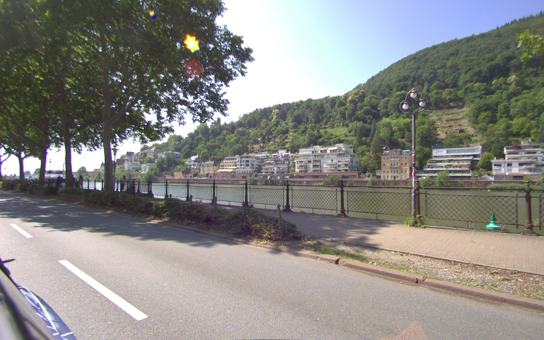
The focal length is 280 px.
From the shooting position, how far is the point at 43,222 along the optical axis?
942 cm

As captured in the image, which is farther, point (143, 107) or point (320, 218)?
point (143, 107)

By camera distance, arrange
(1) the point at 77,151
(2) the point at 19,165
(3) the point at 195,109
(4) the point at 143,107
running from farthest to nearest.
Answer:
(1) the point at 77,151 > (2) the point at 19,165 > (4) the point at 143,107 > (3) the point at 195,109

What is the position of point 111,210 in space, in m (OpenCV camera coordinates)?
(-7.36, 1.90, 13.30)

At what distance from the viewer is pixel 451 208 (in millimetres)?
7965

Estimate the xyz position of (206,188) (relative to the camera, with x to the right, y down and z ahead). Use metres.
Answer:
(-3.38, 1.03, 15.60)

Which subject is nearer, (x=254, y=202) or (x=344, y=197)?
(x=344, y=197)

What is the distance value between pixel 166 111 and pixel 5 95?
66.7 ft

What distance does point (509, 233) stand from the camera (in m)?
7.04

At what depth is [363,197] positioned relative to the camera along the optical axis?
31.5 feet

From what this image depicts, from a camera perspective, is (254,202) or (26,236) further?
(254,202)

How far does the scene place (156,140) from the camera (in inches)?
1271

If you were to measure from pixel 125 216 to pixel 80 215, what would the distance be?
6.42ft

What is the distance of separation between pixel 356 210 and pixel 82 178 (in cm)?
3261

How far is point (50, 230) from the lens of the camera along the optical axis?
7856mm

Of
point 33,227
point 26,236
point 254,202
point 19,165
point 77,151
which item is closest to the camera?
point 26,236

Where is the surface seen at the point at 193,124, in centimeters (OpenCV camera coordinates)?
(-636, -374, 2430)

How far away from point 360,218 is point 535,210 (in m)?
4.48

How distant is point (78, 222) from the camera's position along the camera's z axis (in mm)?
9857

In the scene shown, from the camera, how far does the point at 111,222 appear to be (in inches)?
387

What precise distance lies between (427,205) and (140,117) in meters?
29.6

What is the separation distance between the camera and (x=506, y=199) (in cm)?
721

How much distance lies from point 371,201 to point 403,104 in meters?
3.18
